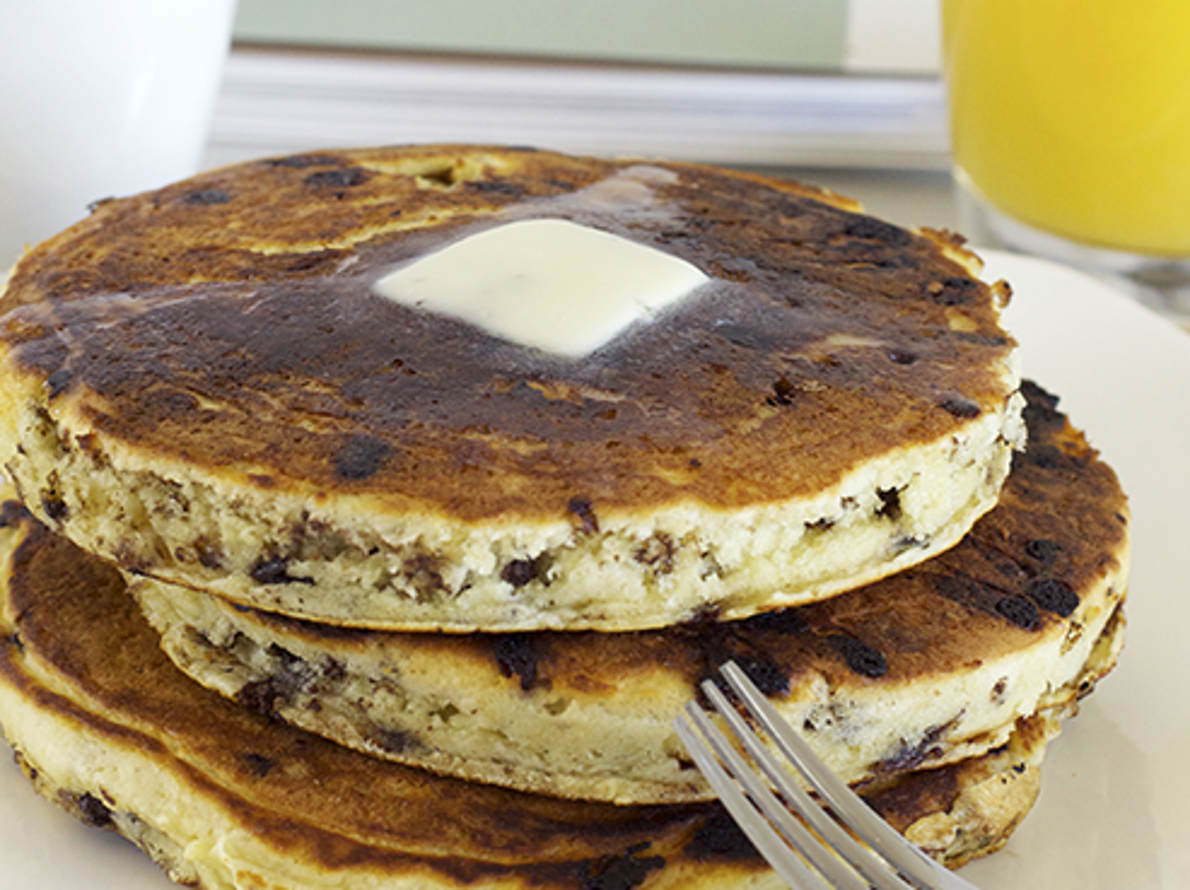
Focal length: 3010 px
the fork tine at pixel (x=809, y=862) camera depth ... 13.3 inches
Euclidean the fork tine at pixel (x=809, y=862)–pixel (x=1167, y=814) ... 2.3 inches
camera depth of the pat of butter at pixel (x=544, y=283) ... 15.0 inches
range to the pancake at pixel (x=800, y=657) ... 14.0 inches
measured depth of pixel (x=1179, y=377) ... 18.0 inches
pixel (x=491, y=763) distance from viewpoint ... 13.9 inches
